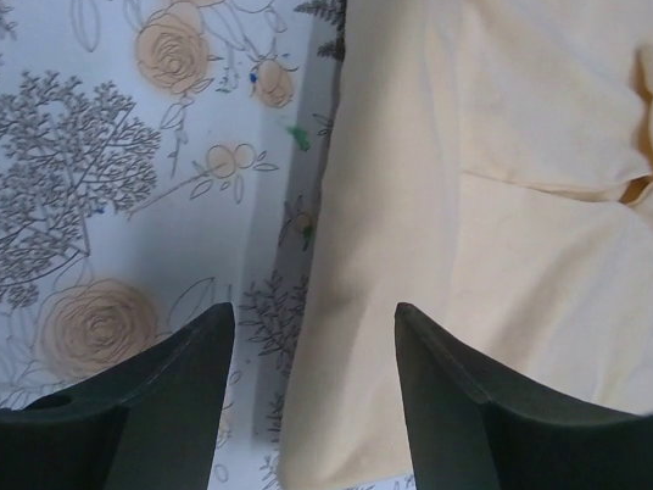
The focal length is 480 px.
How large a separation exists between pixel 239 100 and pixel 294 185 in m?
0.040

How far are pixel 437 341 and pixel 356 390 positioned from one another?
89mm

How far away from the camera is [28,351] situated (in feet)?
0.530

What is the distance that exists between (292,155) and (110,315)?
94 millimetres

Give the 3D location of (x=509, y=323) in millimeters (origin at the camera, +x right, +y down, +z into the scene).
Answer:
(96, 41, 251)

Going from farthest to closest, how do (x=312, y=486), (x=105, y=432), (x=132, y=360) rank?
1. (x=312, y=486)
2. (x=132, y=360)
3. (x=105, y=432)

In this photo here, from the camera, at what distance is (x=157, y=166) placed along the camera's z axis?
0.177 m

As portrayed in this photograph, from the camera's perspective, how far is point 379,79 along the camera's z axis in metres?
0.189

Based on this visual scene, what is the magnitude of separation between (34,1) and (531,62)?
22.1 cm

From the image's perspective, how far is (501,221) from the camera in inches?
9.57

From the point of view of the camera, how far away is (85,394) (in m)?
0.076

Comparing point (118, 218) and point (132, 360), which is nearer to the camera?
point (132, 360)

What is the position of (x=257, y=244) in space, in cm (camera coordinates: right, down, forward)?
(-2.8, 0.0, 19.5)

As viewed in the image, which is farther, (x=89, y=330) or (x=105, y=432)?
(x=89, y=330)

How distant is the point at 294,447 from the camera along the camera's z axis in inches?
7.30

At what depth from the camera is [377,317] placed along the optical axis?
0.192 meters

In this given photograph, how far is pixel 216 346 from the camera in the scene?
12.3cm

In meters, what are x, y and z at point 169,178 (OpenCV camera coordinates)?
(-0.059, -0.025, 0.179)

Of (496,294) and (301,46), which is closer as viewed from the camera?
(301,46)

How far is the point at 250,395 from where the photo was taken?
19.6 cm

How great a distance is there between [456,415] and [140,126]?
14.8cm

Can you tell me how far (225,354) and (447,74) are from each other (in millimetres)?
161

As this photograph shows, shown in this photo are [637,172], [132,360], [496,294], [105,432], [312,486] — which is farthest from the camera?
[637,172]
